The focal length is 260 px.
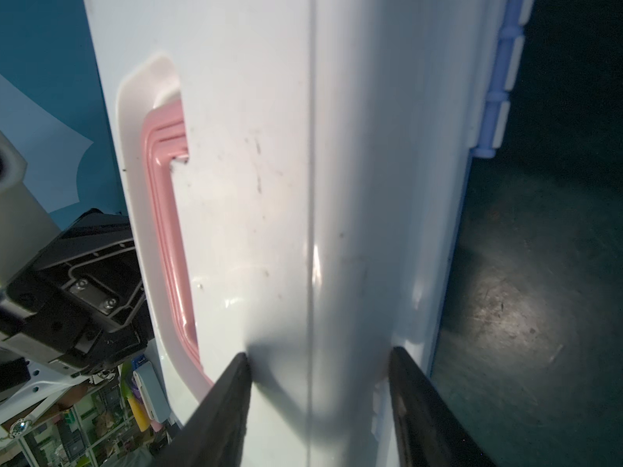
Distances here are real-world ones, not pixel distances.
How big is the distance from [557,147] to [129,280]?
0.875 ft

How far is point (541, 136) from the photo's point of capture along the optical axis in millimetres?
119

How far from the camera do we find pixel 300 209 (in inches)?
2.39

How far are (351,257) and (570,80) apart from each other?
0.129 metres

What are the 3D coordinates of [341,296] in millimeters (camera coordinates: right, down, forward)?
(8, 15, 69)

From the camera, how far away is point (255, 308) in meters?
0.086

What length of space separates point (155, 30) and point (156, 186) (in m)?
0.052

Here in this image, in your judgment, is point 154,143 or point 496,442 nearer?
point 154,143

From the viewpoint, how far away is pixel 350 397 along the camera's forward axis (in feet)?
0.256

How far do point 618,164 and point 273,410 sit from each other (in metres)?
0.165

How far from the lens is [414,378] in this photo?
0.257 ft

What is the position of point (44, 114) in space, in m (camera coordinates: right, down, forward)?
(-0.482, -0.201, 0.465)

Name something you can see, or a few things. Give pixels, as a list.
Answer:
- lavender hinges (499, 88)

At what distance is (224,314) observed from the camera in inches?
3.92

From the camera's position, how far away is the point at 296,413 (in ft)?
0.281

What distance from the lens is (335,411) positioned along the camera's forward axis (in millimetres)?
79

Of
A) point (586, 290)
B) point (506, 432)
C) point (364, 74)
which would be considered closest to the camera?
point (364, 74)

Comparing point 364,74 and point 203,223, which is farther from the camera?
point 203,223
